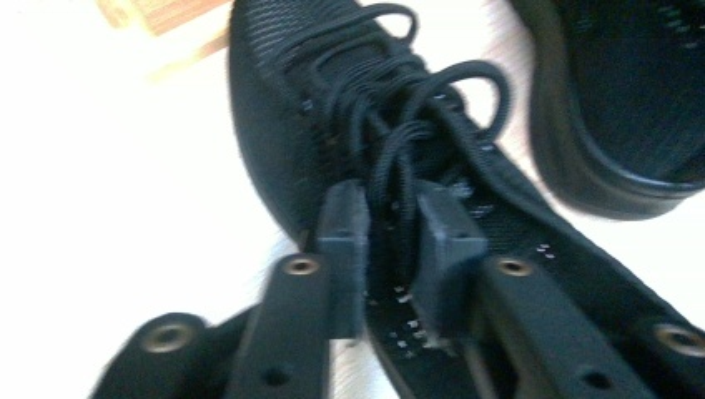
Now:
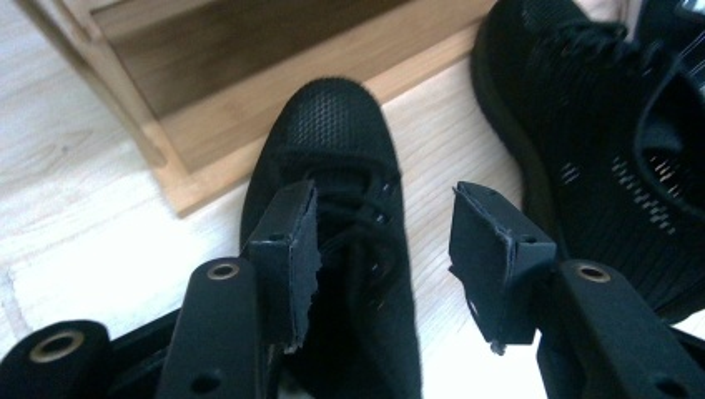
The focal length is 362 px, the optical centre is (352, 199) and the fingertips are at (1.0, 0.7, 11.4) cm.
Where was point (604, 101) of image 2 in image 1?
out of view
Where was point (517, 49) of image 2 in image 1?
out of view
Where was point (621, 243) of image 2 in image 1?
[645, 90]
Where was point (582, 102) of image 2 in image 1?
out of view
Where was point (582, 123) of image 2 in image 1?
out of view
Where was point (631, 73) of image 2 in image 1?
out of view
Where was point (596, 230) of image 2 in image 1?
[615, 80]
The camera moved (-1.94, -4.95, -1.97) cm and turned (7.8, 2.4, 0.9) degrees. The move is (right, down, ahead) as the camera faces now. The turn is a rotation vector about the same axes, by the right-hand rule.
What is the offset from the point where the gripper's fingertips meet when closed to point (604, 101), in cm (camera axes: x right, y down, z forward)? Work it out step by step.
Same point in image 1: out of view, so can't triangulate
Depth ≈ 19.0 cm
Right of the camera ≈ 13.4 cm
Down from the camera ≈ -5.2 cm
From the fingertips = (right, down, depth) − fingertips = (13.4, -5.2, 19.0) − (1.0, 0.7, 11.4) = (12.4, -5.9, 7.6) cm
Between the fingers? no
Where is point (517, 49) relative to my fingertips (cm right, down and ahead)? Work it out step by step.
Same point in image 1: out of view, so can't triangulate
Depth ≈ 25.8 cm
Right of the camera ≈ 11.9 cm
Down from the camera ≈ -10.9 cm
From the fingertips = (right, down, depth) − fingertips = (11.9, -10.9, 25.8) − (1.0, 0.7, 11.4) = (10.9, -11.6, 14.4) cm
Between the fingers? no
